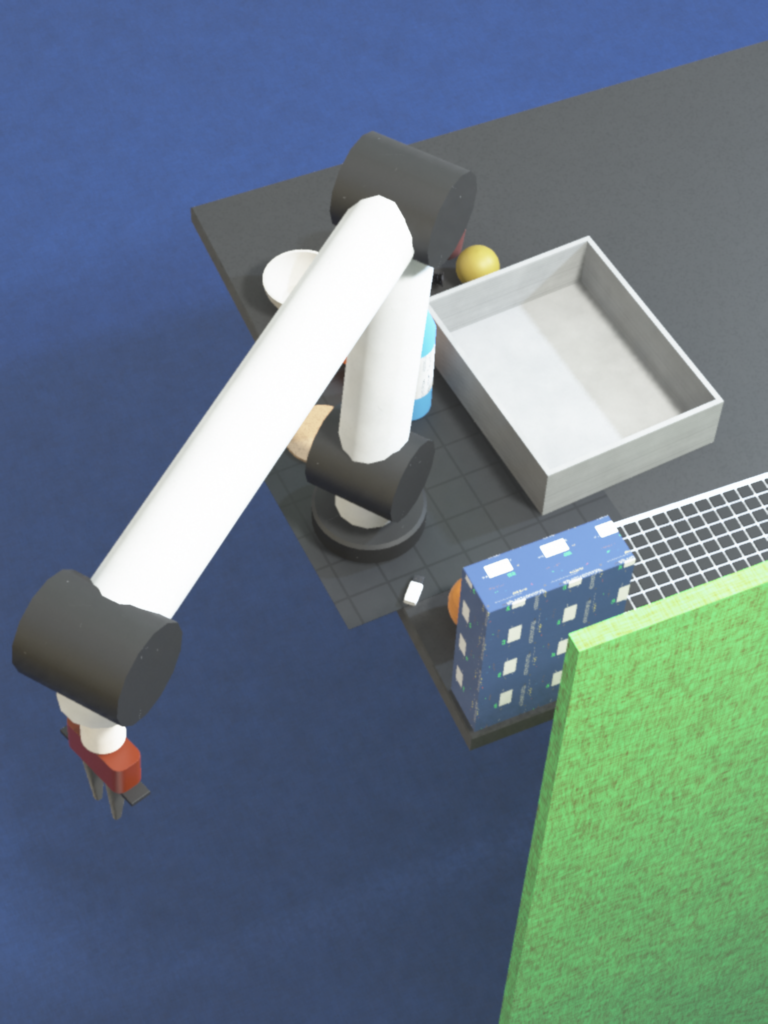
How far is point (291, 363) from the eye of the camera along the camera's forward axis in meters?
1.855

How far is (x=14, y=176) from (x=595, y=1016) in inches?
87.41

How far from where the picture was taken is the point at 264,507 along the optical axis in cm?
349.7

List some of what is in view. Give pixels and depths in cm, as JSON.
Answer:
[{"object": "ball", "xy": [476, 263], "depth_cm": 252.6}, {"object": "box", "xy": [533, 617], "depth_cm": 203.0}]

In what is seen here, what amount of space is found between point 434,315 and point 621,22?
2088 mm

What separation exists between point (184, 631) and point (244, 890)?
1.616ft

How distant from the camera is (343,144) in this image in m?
4.051

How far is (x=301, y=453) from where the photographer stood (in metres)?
2.396

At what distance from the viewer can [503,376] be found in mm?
2477

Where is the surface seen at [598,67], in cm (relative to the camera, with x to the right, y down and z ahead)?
(45.9, -95.2, 420.8)

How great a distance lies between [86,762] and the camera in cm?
189.1

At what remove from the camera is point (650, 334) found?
2.455 m

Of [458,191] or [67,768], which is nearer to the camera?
[458,191]

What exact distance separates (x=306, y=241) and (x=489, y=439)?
16.09 inches

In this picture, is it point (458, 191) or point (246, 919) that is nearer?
point (458, 191)

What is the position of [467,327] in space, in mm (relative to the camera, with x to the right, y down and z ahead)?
(107, -237, 2524)

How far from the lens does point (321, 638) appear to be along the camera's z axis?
3337 millimetres

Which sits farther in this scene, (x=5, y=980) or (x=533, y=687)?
(x=5, y=980)
